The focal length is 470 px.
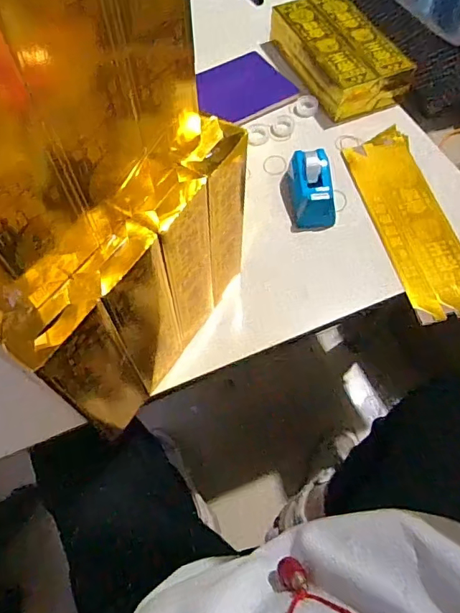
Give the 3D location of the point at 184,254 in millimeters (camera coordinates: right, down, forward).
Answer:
(-43, -53, 431)

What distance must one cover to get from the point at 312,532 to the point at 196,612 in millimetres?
98

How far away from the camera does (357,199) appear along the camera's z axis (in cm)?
68.6

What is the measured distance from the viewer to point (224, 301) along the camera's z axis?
0.64 meters

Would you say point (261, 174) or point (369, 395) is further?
point (369, 395)

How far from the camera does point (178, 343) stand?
55.9 cm

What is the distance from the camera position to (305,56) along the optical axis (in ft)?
2.57

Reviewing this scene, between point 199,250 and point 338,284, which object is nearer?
point 199,250

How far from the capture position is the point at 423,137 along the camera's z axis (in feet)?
2.44

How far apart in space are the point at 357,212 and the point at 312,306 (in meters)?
0.16

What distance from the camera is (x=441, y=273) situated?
0.64 m

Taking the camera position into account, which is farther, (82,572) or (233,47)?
(233,47)

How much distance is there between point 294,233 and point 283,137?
0.609 feet

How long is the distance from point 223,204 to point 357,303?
273 millimetres

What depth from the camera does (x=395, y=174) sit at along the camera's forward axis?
2.340 feet

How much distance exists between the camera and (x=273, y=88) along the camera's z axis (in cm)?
83.2

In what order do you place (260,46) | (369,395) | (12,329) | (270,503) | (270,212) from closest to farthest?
(12,329) → (270,212) → (260,46) → (270,503) → (369,395)

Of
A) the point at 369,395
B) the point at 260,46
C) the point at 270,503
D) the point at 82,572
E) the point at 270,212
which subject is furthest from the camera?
the point at 369,395

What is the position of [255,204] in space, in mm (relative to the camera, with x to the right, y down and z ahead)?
(38, -160, 690)

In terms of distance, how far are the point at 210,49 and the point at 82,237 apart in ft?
2.25

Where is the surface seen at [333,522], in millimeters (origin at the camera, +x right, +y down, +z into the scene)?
(66, 137, 324)

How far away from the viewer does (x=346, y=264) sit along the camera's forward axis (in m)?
0.66

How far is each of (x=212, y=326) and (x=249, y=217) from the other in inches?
7.12
